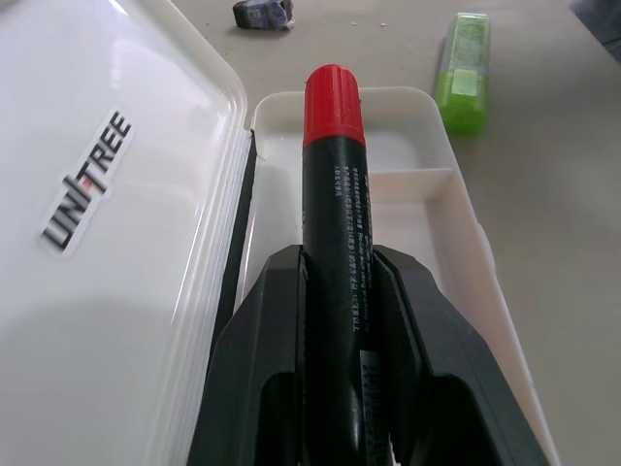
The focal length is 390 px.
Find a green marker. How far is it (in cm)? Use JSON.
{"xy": [464, 65], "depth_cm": 20.4}
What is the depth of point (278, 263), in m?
0.089
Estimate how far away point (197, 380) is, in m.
0.104
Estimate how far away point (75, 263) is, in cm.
9.3
